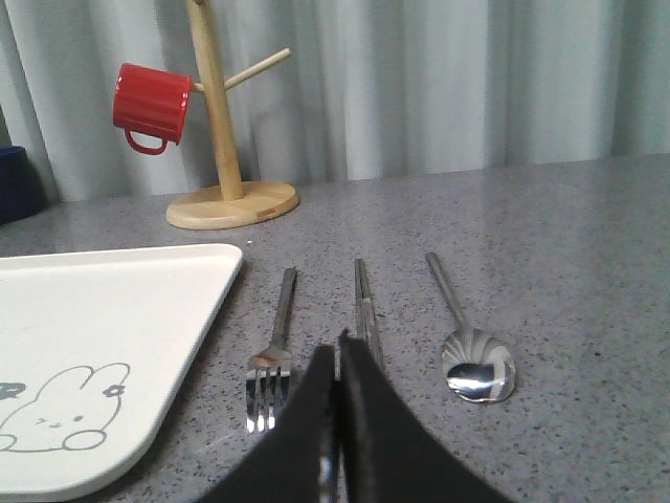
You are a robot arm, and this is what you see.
How far away is the tray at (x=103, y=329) from the hand's fingertips? In mm, please.
287 millimeters
Does the spoon lie closer than 340 millimeters to the tips of the claw? Return a boolean.
true
